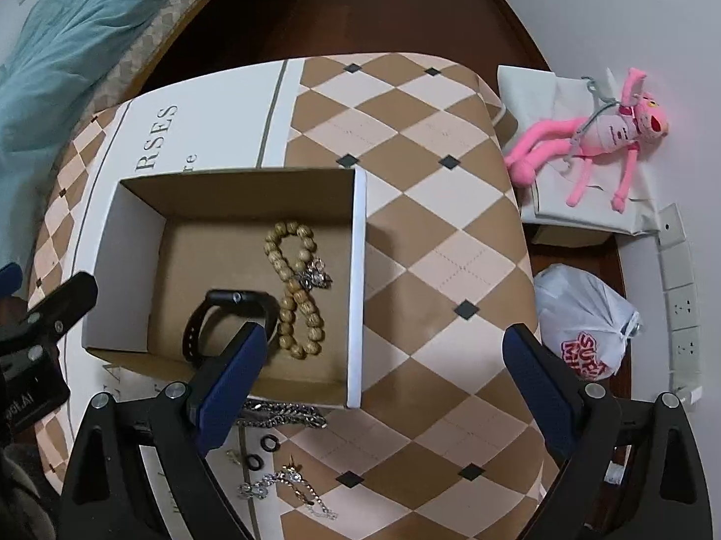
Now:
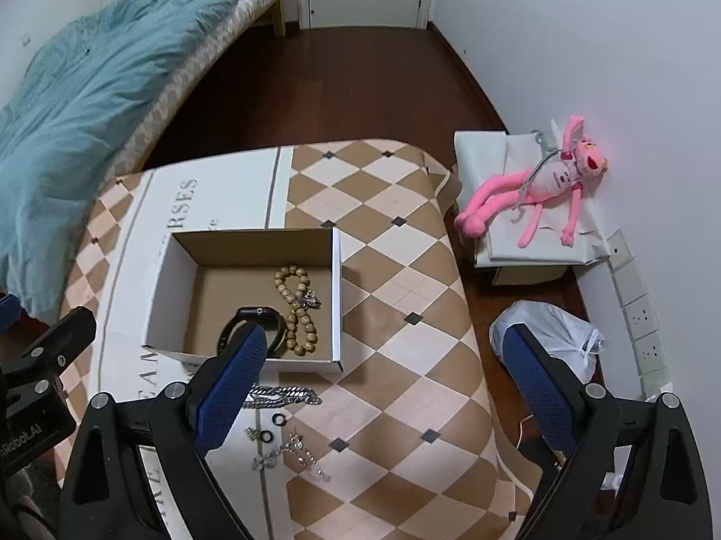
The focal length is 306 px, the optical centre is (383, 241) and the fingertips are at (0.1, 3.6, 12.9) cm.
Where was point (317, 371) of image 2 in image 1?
[324, 385]
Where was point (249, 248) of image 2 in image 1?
[233, 196]
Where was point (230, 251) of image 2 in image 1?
[207, 200]
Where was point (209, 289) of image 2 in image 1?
[179, 253]
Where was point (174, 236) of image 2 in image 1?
[124, 185]
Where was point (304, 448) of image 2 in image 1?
[303, 480]
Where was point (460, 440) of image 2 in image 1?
[507, 478]
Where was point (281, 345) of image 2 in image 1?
[271, 343]
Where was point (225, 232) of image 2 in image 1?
[198, 175]
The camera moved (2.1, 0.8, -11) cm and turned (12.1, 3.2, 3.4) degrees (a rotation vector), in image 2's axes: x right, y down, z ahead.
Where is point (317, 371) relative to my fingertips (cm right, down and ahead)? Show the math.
Match in image 1: (324, 385)
Lens distortion: large, but it mostly cancels out here
Without the rotation = (324, 385) rotated by (-12.1, -3.2, -3.4) degrees = (309, 481)
Shift in y = 481 - 371 = 110 px
Pixels from centre = 481 - 241 = 240 px
Depth = (focal length * move down - pixels from centre * move ahead) / shift = (306 * 0.8 - 240 * (-11)) / 110 = (244.8 - (-2640)) / 110 = 2884.8 / 110 = 26.2 cm
Right of the camera ≈ -6.2 cm
Down from the camera ≈ 12.2 cm
Offset = (right, down, depth) - fingertips = (-6.2, 12.2, 26.2) - (0.1, 3.6, 12.9) = (-6.3, 8.6, 13.3) cm
Would the fingertips close on that exact spot? no
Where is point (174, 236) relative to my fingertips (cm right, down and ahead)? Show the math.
Match in image 1: (124, 185)
Lens distortion: too large to triangulate
Depth by eye ≈ 26.1 cm
Right of the camera ≈ -21.5 cm
Down from the camera ≈ -0.4 cm
Offset = (right, down, depth) - fingertips = (-21.5, -0.4, 26.1) - (0.1, 3.6, 12.9) = (-21.6, -4.0, 13.2) cm
Would the fingertips close on that exact spot? no
